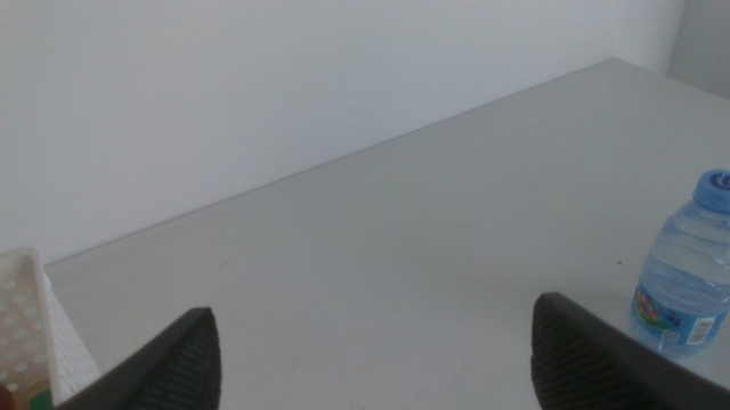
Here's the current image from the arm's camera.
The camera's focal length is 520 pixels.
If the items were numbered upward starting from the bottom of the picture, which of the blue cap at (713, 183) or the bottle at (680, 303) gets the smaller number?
the bottle
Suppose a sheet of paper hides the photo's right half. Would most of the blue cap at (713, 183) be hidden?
yes
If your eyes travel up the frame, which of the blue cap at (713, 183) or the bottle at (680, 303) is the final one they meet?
the blue cap
